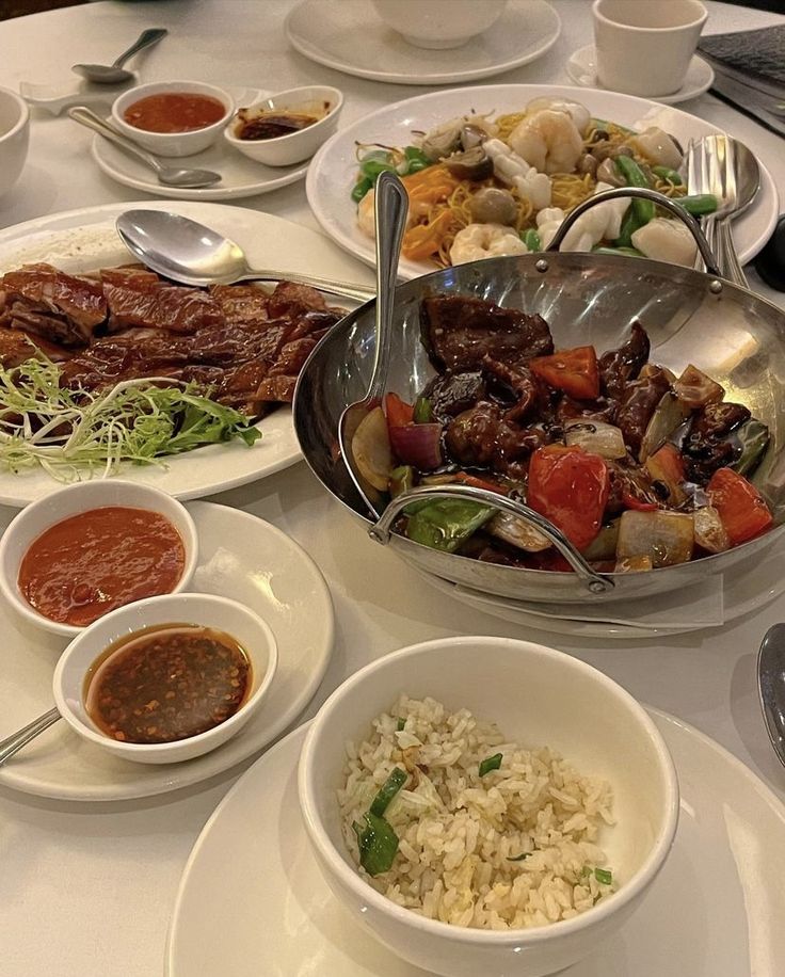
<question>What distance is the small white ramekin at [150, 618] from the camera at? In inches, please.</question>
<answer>21.8 in.</answer>
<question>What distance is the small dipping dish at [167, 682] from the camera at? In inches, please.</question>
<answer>21.2 in.</answer>
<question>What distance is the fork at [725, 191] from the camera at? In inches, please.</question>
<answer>31.0 in.</answer>
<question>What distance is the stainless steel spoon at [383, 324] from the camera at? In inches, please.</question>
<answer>25.0 in.</answer>
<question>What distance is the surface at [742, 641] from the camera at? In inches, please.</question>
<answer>22.8 in.</answer>
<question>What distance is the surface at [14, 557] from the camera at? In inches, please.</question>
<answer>22.9 in.</answer>
